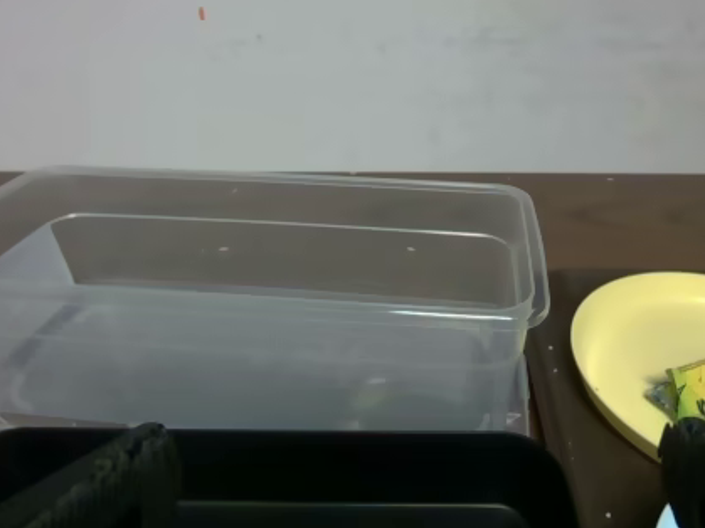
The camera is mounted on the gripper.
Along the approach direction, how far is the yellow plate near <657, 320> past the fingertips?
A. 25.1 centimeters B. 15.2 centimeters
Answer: A.
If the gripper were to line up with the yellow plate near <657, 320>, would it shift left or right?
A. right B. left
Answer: A.
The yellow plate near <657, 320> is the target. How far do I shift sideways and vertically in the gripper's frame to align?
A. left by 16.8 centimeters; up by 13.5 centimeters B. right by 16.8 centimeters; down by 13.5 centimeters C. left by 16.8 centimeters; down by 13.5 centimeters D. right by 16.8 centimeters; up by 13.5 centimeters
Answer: B.
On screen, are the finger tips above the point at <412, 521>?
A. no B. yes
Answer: B.
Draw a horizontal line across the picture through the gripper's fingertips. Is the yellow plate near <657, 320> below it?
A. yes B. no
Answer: B.
